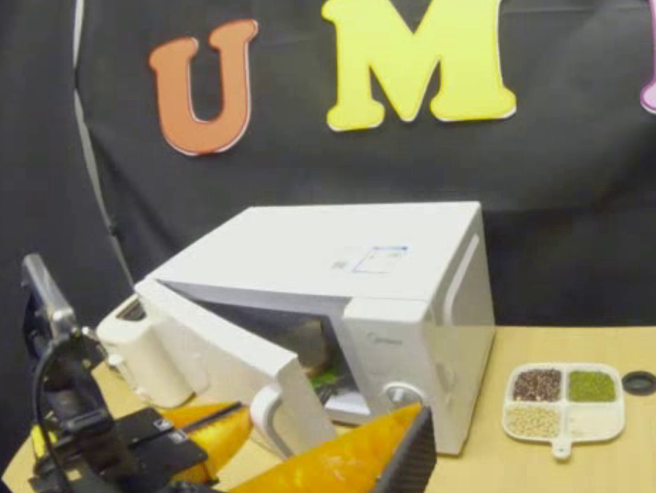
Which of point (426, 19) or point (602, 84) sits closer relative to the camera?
point (602, 84)

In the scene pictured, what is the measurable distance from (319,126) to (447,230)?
0.418 meters

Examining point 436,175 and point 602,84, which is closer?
point 602,84

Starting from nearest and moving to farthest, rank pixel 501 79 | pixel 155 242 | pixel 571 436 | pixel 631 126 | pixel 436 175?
1. pixel 571 436
2. pixel 631 126
3. pixel 501 79
4. pixel 436 175
5. pixel 155 242

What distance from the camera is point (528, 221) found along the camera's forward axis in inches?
29.07

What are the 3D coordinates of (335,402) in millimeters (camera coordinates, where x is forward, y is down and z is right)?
(610, 241, -6)

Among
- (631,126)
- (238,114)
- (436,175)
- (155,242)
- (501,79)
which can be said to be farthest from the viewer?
(155,242)

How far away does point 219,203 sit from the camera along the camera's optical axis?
1.074 metres

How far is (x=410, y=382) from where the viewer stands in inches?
17.65

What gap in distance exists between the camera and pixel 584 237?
0.697 metres

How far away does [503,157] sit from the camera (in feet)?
2.366

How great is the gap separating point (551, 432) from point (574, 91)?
58.8 cm

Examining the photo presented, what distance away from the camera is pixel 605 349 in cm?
58.4

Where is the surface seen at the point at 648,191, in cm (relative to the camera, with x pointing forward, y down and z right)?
(60.8, -10.5, 51.4)

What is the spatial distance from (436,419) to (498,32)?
2.187ft

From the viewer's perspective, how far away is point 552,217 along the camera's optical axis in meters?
0.713

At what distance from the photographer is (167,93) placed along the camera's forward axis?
1028 mm

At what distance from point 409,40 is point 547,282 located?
0.564m

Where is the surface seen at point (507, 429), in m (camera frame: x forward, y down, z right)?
(0.502, 0.265, 0.203)

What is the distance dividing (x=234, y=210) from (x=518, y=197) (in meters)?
0.642

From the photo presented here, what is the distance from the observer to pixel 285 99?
2.879ft

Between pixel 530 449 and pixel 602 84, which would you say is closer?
pixel 530 449

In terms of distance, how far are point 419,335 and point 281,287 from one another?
0.175 m
